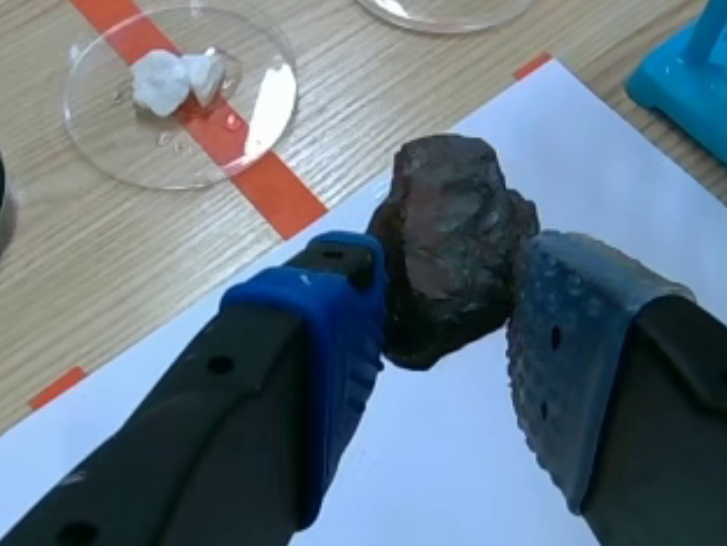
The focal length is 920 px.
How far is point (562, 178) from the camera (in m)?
0.338
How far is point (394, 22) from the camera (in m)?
0.375
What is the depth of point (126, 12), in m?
0.377
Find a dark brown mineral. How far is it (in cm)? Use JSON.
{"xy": [448, 225], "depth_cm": 13.3}
